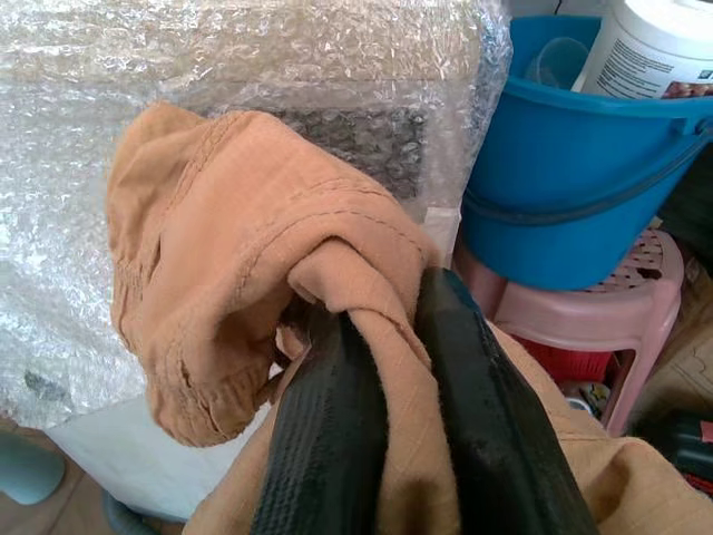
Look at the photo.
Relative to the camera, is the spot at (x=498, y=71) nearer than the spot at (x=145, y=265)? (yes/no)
no
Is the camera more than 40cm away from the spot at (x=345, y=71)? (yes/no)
no
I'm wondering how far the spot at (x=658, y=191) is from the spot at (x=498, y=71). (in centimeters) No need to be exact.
about 33cm
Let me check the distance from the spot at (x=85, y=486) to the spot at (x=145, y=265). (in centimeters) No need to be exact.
about 92cm
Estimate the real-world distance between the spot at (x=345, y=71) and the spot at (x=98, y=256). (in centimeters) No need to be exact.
about 18cm
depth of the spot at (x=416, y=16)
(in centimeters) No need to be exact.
about 18cm
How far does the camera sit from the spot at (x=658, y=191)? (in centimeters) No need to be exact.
about 43cm
